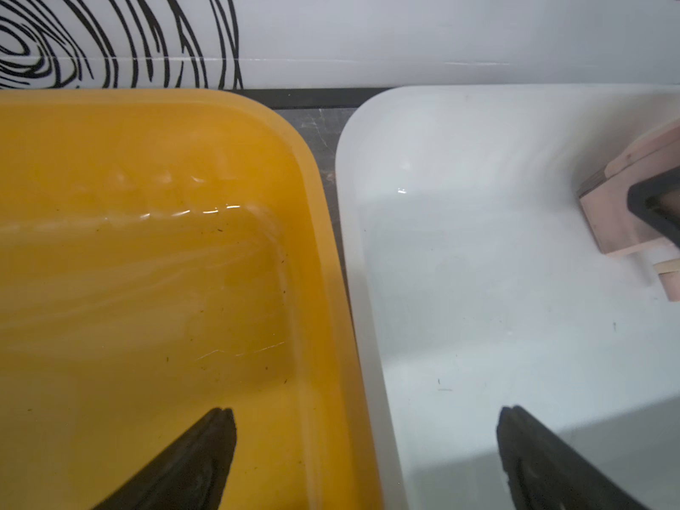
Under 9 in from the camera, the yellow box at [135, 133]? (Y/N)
Y

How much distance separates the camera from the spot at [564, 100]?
Maybe 6.6 in.

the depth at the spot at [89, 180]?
6.3 in, roughly.

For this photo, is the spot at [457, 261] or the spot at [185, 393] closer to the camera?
Pretty sure it's the spot at [185, 393].

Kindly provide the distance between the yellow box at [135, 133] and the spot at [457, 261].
It's about 7.6 in.

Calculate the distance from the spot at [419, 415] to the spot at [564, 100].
roughly 8.0 in

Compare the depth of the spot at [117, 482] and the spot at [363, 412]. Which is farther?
Probably the spot at [117, 482].

